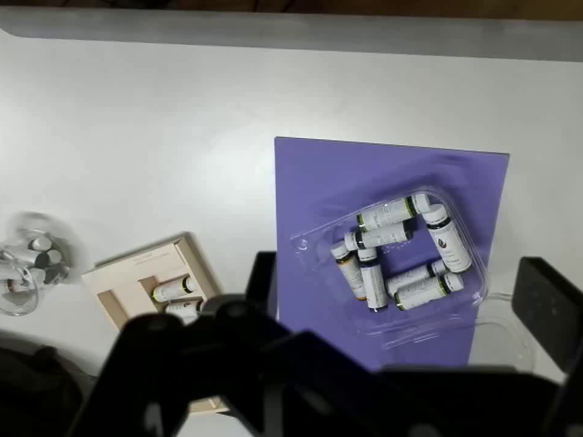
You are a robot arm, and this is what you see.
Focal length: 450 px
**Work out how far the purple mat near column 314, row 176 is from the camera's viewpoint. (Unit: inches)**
Maybe 21 inches.

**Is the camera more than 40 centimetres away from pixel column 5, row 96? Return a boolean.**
True

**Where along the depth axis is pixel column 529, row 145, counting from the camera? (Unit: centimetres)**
45 centimetres, roughly.

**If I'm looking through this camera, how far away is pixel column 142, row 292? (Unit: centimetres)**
Pixel column 142, row 292 sits about 68 centimetres away.

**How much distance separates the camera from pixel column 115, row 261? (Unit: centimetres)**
Roughly 67 centimetres from the viewpoint.

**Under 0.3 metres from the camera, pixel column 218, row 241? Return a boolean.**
False

